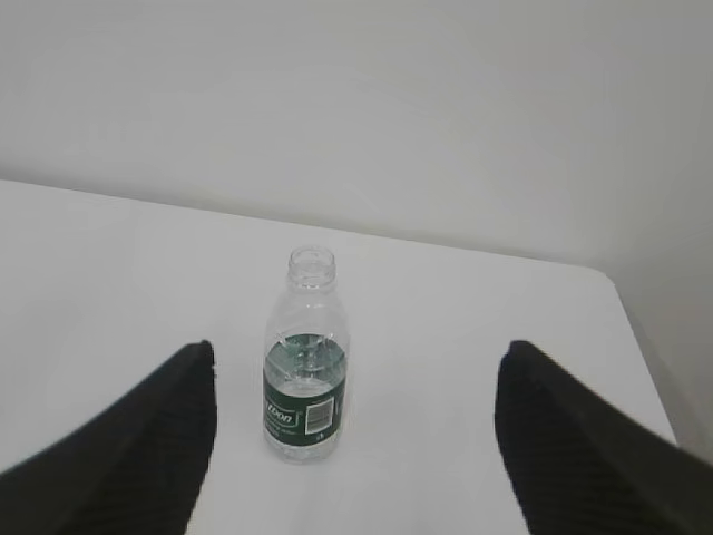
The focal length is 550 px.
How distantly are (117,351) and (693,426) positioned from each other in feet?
2.69

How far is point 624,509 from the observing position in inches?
2.69

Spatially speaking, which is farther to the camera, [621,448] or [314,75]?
[314,75]

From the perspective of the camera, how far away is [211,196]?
720mm

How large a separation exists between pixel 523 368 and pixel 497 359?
44.5 cm

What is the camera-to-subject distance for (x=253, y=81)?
24.20 inches

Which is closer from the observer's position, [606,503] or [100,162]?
[606,503]

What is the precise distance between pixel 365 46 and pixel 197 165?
0.872 feet

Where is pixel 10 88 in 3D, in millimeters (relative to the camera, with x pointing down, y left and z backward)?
(-193, 421, -665)

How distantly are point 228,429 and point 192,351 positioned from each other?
0.36 meters

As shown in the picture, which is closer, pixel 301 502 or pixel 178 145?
pixel 301 502

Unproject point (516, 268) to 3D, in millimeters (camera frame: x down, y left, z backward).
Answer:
(24, -189, -657)

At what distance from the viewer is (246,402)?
46.1 centimetres

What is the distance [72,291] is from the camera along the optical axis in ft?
1.81

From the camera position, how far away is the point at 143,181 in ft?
2.36

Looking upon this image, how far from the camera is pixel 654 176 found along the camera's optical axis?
61.5cm

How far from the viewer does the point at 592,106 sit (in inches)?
22.76

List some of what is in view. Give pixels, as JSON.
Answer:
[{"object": "Nongfu Spring water bottle", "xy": [306, 357]}]
